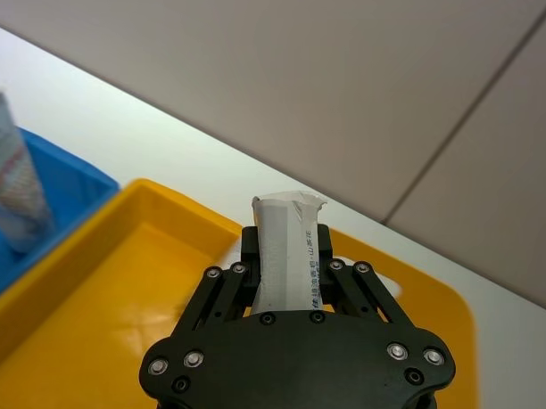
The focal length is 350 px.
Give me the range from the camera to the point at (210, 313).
approx. 14.0 cm
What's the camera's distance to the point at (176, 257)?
approx. 40.9 cm
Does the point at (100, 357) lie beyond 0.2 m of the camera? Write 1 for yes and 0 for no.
1
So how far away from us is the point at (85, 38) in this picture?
approx. 58.8 cm
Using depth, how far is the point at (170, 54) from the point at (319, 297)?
approx. 51.1 cm
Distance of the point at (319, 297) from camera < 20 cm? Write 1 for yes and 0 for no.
1
